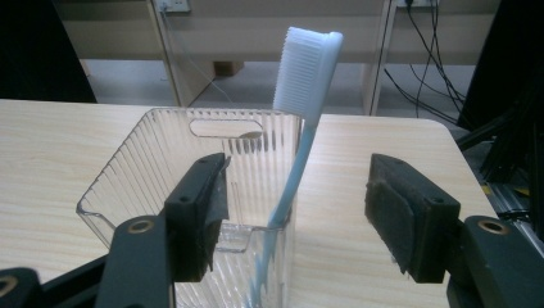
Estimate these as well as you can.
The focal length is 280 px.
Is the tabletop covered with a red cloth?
No, it is not.
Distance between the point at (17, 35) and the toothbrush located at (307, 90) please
154.5 cm
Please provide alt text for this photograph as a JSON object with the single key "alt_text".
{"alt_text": "A pale blue and white brush stands in a clear plastic container on a light wooden table, between the black jaws of a gripper."}
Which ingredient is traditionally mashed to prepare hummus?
Chickpeas
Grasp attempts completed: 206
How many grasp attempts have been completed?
A total of 206 grasp attempts have been completed.
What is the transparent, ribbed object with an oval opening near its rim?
It is a clear plastic basket or container.
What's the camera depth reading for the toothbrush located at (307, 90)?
9.9 cm
